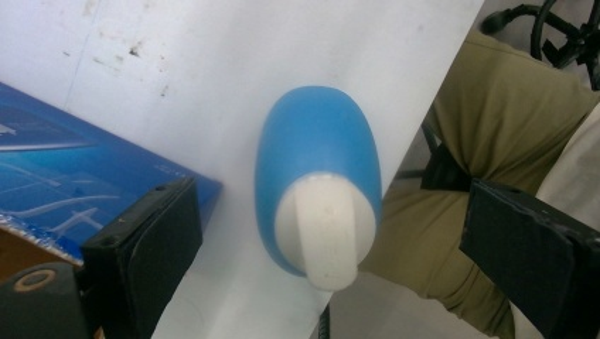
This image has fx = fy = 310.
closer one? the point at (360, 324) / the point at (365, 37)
the point at (365, 37)
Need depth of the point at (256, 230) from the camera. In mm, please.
295 millimetres
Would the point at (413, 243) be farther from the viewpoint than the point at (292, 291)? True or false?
true
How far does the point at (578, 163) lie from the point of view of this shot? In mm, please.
357 millimetres
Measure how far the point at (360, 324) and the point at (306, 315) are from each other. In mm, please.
811 millimetres
